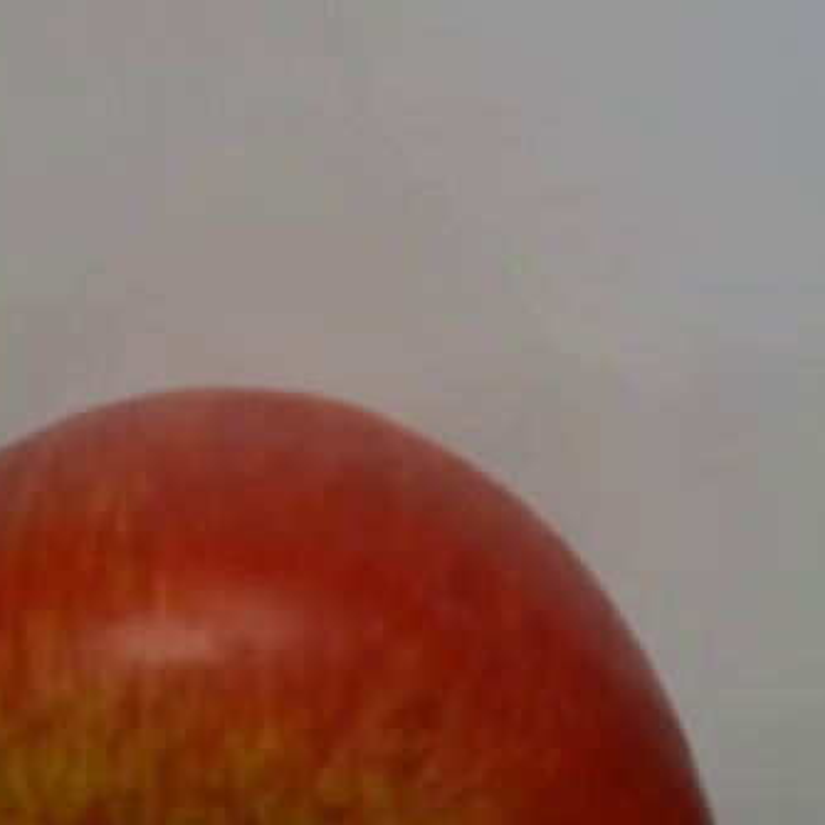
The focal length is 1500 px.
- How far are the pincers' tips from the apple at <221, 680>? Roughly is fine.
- 1in, roughly.
